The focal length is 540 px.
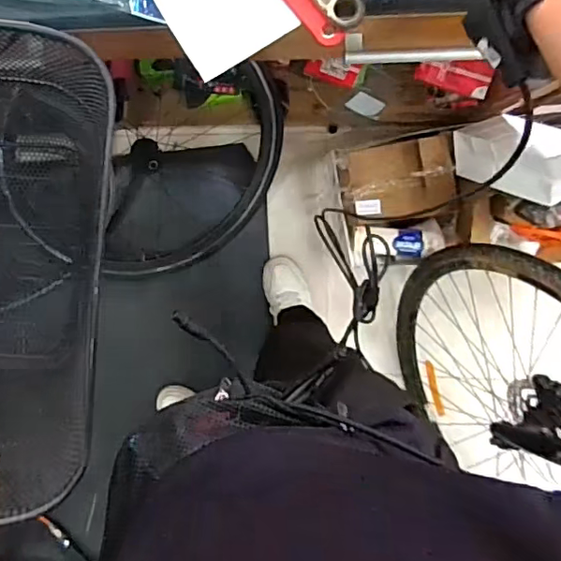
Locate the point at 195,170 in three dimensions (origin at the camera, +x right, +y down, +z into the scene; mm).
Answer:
(-225, -288, 1338)

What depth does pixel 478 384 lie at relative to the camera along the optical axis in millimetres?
1226

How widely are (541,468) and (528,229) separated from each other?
1.419 feet

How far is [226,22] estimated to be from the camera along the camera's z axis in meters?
0.51

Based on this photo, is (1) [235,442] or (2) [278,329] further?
(2) [278,329]

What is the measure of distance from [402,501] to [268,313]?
111.6cm

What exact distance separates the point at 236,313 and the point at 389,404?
0.91 meters

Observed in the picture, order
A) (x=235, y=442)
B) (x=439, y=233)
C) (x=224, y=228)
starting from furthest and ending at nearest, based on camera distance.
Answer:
(x=224, y=228)
(x=439, y=233)
(x=235, y=442)

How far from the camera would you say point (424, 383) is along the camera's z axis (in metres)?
1.40

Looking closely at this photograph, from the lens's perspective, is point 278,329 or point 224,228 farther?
point 224,228

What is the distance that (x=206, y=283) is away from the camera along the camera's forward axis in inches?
55.61

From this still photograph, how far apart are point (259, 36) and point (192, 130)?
690 mm

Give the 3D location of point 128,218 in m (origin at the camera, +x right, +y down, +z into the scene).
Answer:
(-0.392, -0.163, 1.314)

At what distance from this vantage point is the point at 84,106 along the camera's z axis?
1.07 meters

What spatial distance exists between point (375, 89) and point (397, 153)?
210 mm

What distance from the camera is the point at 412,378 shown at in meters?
1.43

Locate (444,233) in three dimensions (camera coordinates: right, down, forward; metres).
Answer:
(0.342, -0.118, 1.266)

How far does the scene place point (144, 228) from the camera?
132.4 centimetres

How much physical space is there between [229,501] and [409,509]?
0.12 metres

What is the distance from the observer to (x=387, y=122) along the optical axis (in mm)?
1312

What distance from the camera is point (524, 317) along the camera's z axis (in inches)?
40.42

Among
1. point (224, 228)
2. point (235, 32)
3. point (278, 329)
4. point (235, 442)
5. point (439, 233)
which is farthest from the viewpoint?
point (224, 228)
